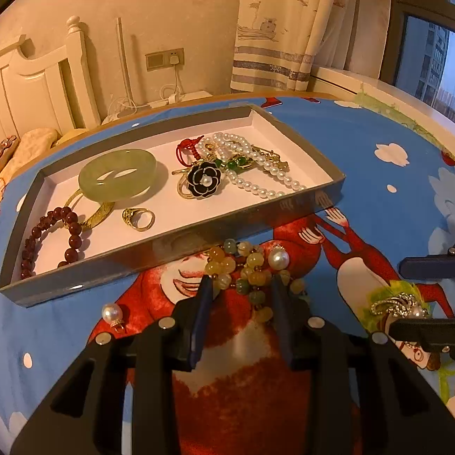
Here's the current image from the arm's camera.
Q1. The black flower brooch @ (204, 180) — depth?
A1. Close to 15.9 centimeters.

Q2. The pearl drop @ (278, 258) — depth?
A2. Close to 13.1 centimeters.

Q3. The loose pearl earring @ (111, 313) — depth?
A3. Close to 10.3 centimeters.

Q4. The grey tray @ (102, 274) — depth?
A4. Close to 11.5 centimeters.

